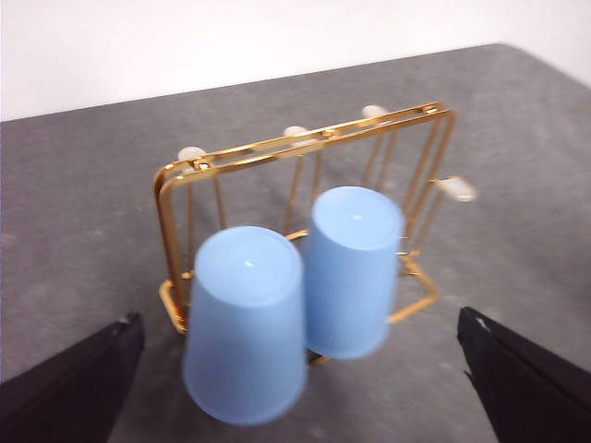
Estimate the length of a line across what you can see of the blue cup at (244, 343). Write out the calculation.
True size ≈ 12.4 cm
Endpoints: (244, 226), (244, 424)
Size in pixels = 424 − 226 = 198 px
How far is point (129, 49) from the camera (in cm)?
53.1
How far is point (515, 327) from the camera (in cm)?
39.6
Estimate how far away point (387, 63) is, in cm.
75.9
